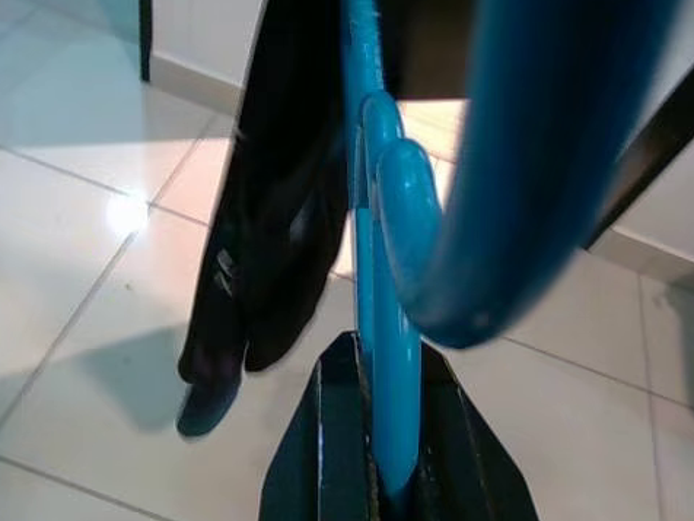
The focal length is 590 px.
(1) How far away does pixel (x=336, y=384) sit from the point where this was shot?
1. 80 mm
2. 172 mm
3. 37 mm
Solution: 1
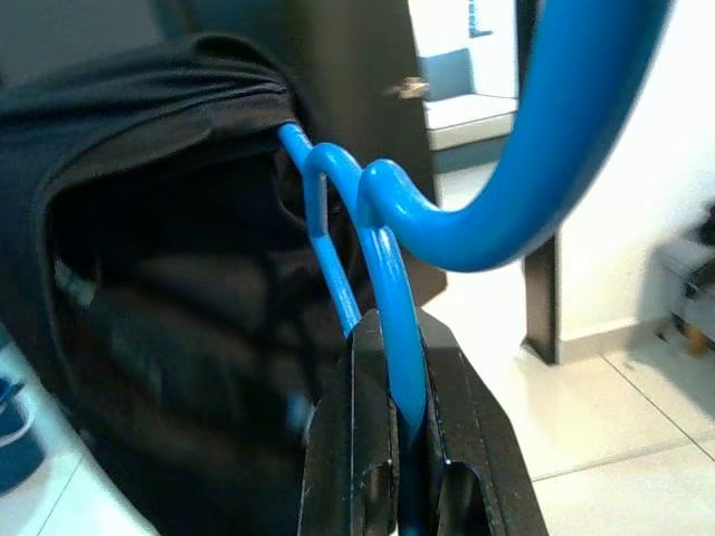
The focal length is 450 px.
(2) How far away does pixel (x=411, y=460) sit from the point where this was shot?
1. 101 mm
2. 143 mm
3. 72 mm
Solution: 3
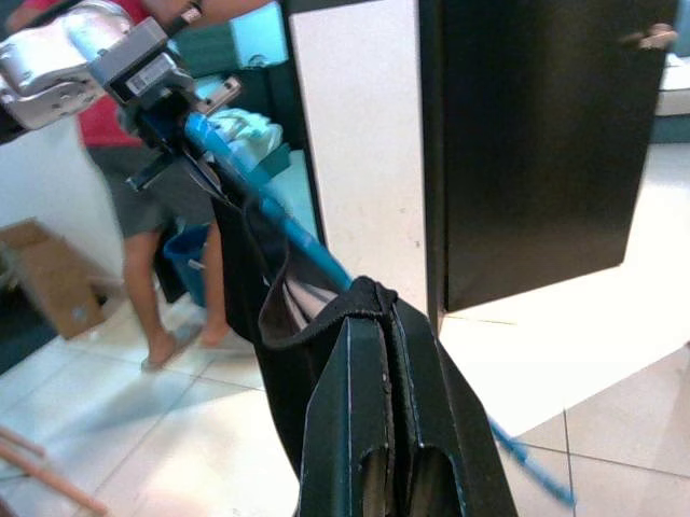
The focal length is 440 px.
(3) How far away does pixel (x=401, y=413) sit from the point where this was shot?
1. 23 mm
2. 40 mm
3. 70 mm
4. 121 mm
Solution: 3
